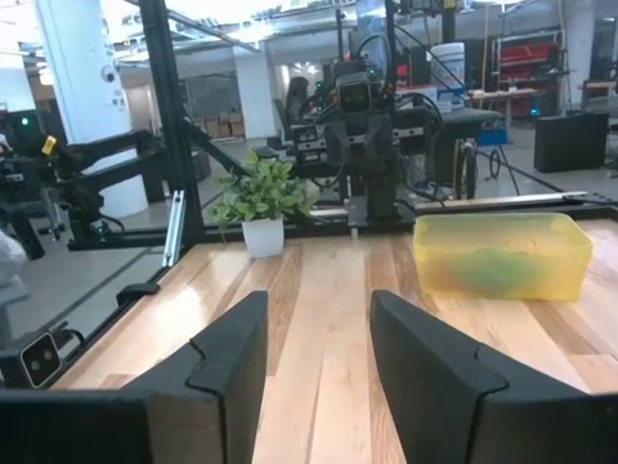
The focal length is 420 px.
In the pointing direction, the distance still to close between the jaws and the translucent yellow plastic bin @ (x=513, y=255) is 32.9 cm.
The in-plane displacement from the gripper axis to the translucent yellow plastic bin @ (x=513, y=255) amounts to 24.6 cm right and 12.8 cm down.
